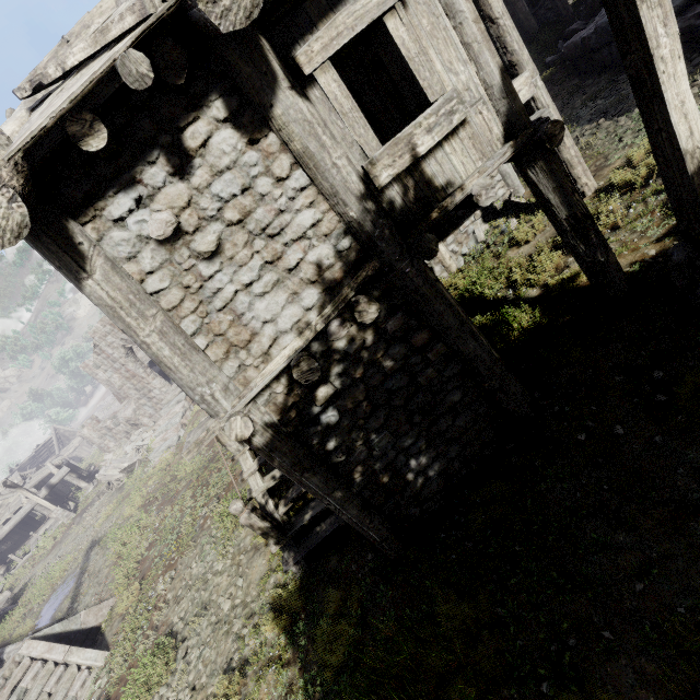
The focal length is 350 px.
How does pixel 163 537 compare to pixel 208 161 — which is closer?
pixel 208 161

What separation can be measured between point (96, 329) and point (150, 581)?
16.9m

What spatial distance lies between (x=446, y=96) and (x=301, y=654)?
8.14 metres

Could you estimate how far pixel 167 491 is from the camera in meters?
16.1

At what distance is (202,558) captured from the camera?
9.63m

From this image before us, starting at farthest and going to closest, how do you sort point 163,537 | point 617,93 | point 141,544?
point 141,544 → point 163,537 → point 617,93

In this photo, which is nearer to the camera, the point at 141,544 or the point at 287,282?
the point at 287,282

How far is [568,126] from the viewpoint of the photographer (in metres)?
9.46

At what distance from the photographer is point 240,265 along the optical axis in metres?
3.85

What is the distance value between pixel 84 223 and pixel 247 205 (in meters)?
1.58

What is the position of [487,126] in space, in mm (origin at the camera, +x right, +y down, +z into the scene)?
(1639, -2671, 4180)

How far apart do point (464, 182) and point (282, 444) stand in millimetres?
3847

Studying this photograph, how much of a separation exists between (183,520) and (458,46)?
14.2 metres

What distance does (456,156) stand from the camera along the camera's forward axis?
4.19m

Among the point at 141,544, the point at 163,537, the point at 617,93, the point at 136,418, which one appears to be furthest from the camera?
the point at 136,418

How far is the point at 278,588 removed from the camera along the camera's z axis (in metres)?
6.71

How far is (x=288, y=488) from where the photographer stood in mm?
9336

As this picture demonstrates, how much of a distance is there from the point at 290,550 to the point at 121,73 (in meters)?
7.60

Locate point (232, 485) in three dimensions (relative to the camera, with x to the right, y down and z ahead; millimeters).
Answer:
(-3916, 4499, 11656)

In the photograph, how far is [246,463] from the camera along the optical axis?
823 cm

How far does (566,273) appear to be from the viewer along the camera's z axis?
6.25m

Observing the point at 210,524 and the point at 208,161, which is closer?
the point at 208,161

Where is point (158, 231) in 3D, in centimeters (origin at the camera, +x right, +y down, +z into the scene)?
(-192, -119, 351)
